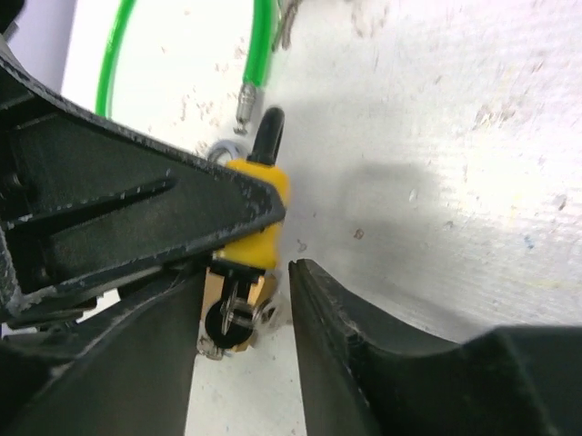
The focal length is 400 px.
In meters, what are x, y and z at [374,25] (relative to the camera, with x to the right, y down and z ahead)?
(0.042, -0.098, 0.205)

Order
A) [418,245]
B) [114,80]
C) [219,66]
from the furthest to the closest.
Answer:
[114,80], [219,66], [418,245]

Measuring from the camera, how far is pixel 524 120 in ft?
0.51

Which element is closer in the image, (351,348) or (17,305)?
(351,348)

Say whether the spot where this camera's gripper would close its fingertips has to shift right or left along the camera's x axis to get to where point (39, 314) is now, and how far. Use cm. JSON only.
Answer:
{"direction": "left", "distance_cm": 5.5}

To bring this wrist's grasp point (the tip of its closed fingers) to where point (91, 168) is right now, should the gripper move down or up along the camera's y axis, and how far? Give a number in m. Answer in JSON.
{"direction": "up", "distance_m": 0.034}

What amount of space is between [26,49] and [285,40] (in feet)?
1.90

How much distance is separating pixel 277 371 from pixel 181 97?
0.24 meters

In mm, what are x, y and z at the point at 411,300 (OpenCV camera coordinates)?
(52, 36, 176)

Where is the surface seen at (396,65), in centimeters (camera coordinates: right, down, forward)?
(5.0, -7.3, 19.4)

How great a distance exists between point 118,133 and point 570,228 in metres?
0.15

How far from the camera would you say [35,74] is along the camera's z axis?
619 mm

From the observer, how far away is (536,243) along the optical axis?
0.482 ft

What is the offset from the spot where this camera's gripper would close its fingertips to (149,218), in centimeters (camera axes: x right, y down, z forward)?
(-2.6, -1.8, -3.0)

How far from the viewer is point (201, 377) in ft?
0.89

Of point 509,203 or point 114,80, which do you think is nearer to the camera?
point 509,203

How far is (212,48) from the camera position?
0.31 metres

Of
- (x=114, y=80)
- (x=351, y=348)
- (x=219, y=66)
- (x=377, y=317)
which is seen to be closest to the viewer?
(x=351, y=348)

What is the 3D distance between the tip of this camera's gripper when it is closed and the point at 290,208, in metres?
0.09

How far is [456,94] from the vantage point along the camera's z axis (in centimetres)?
17.2

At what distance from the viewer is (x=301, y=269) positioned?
0.13 metres

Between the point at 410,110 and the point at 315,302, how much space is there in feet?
0.39

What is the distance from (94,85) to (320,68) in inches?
15.82

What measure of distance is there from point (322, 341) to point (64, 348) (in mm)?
56

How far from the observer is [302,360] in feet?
0.43

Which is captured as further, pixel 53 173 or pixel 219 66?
pixel 219 66

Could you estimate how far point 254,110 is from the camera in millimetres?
263
